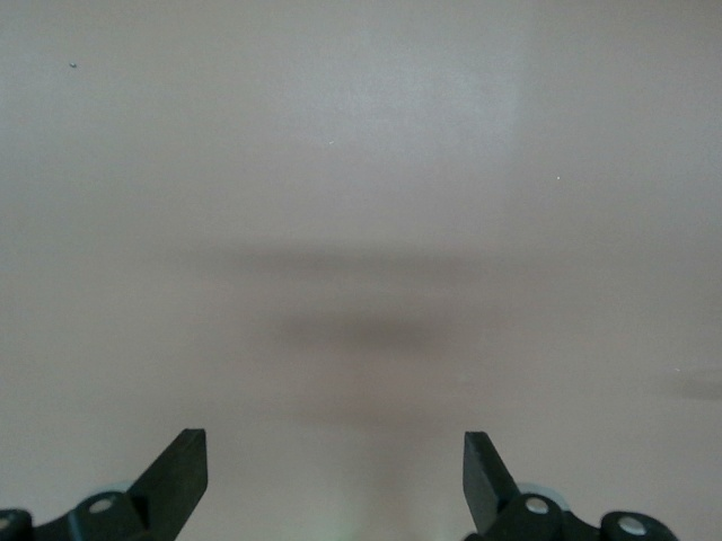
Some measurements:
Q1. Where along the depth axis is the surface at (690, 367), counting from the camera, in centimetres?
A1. About 57.4 centimetres.

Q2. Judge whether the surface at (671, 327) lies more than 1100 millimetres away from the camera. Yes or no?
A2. No.

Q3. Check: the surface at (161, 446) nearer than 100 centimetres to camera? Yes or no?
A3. Yes.

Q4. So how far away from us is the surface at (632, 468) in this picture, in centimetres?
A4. About 61.3 centimetres.

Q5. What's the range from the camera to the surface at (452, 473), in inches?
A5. About 24.6 inches.

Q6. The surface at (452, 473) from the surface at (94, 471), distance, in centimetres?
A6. About 52.9 centimetres.

